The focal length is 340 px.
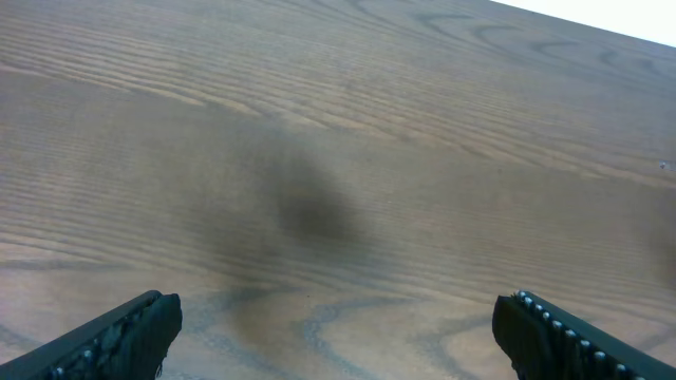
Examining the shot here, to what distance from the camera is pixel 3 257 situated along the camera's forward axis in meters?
0.270

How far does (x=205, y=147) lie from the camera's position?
352 millimetres

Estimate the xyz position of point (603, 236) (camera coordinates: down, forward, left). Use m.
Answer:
(0.054, 0.399, -0.308)

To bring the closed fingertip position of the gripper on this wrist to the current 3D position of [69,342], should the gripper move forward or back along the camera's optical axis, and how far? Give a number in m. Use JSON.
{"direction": "back", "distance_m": 0.033}

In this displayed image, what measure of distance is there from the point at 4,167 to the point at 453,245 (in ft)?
1.398

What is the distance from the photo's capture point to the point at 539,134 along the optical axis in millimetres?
460

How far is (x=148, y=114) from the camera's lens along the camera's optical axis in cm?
35.6

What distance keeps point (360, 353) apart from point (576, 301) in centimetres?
23.7

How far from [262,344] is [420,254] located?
0.169m

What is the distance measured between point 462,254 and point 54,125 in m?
0.424

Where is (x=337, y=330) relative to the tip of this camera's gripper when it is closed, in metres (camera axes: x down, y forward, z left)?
(0.087, 0.198, 0.002)

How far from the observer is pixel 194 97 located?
37.9cm

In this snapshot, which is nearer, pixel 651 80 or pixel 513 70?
pixel 513 70

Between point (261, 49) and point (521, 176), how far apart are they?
360 millimetres

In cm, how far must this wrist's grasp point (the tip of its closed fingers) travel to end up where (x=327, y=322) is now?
21.5

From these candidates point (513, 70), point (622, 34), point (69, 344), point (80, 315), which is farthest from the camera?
point (622, 34)

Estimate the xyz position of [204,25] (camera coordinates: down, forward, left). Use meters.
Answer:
(-0.210, 0.433, 0.174)

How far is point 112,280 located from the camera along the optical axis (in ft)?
0.910

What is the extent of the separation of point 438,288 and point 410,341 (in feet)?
0.190

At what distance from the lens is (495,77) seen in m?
0.498

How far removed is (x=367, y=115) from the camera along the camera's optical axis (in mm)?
415

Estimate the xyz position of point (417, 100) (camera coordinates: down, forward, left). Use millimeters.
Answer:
(-116, 444, -99)

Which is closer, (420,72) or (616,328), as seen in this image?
(616,328)

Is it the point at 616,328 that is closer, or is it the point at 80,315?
the point at 80,315

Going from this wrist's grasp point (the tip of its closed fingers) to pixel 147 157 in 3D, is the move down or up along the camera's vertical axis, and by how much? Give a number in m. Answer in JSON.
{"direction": "up", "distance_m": 0.066}

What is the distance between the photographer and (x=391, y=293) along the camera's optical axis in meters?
0.318

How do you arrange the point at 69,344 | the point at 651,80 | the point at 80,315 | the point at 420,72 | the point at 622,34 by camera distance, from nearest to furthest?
1. the point at 69,344
2. the point at 80,315
3. the point at 420,72
4. the point at 651,80
5. the point at 622,34
